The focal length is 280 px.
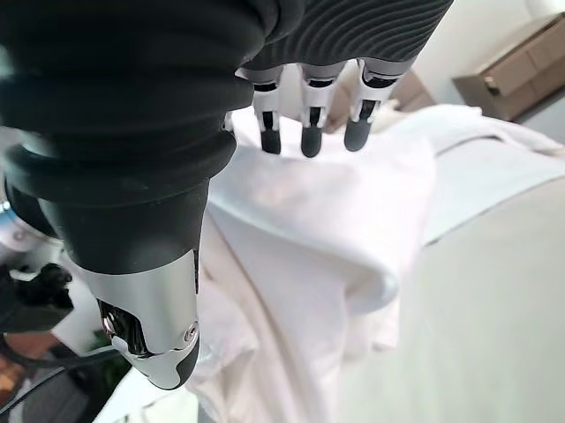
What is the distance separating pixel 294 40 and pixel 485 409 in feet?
1.173

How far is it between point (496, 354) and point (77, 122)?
42.1 centimetres

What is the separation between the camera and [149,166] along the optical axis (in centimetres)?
6.5

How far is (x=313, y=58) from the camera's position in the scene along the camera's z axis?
102mm

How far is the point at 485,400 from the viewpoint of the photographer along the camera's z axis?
0.275m

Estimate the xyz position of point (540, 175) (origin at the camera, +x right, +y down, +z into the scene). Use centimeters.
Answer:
(52.0, -9.3, 54.0)

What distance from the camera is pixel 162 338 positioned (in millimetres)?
151

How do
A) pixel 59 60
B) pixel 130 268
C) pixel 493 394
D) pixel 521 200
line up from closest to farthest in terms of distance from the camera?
pixel 59 60 < pixel 130 268 < pixel 493 394 < pixel 521 200

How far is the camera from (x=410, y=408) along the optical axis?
317mm

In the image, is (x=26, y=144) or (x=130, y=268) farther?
(x=130, y=268)

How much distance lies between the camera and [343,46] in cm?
9.8

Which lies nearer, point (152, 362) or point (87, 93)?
point (87, 93)

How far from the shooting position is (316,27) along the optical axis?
0.090m

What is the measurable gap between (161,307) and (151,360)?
4.3cm

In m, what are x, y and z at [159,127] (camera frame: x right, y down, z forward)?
(-0.024, -0.020, 0.059)

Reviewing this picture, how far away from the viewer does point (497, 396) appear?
27.2 centimetres

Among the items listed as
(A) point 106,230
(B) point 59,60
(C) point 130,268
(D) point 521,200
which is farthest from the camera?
(D) point 521,200

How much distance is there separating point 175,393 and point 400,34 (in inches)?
34.33

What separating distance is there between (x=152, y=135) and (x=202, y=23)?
2.4 cm

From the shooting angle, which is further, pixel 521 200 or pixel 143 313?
pixel 521 200

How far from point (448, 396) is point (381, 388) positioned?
0.260 feet

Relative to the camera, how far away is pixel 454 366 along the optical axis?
330 millimetres

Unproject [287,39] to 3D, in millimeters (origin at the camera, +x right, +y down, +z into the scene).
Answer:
(5, -59, 90)
